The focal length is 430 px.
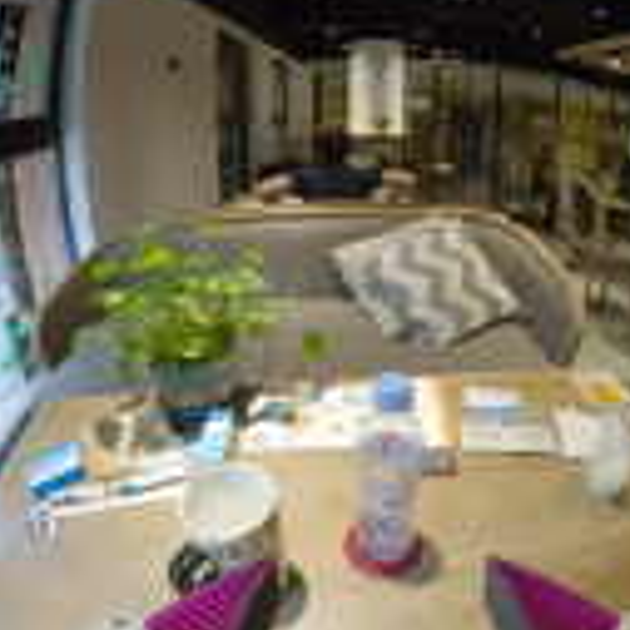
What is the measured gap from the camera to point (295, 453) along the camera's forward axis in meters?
0.58

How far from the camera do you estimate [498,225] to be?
1.51 m

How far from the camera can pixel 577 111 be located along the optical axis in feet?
16.50

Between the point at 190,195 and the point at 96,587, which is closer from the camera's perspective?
the point at 96,587

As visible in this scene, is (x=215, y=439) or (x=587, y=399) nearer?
(x=215, y=439)

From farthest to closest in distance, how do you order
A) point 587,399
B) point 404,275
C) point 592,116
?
1. point 592,116
2. point 404,275
3. point 587,399

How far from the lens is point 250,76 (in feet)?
13.99

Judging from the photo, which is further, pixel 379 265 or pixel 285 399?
pixel 379 265

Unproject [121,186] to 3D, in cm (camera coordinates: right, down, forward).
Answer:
(-101.4, -70.5, 201.7)

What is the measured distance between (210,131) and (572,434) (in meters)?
3.47

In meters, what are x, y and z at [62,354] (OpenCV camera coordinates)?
(-0.900, 0.090, 1.334)

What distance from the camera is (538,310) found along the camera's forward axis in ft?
4.19

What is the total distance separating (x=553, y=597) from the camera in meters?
0.09

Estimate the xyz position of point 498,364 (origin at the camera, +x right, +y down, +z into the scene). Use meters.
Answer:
(0.521, 0.130, 1.156)

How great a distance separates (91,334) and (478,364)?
3.279 feet

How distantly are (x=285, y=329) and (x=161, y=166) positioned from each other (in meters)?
1.70

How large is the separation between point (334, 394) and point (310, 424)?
0.09 meters

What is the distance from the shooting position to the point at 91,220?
176.2 cm

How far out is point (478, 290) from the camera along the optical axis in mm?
1331

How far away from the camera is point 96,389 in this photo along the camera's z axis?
112.8cm

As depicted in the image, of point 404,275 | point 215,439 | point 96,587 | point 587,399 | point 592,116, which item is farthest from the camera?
point 592,116

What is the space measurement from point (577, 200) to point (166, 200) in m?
2.77

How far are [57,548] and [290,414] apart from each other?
0.41 m
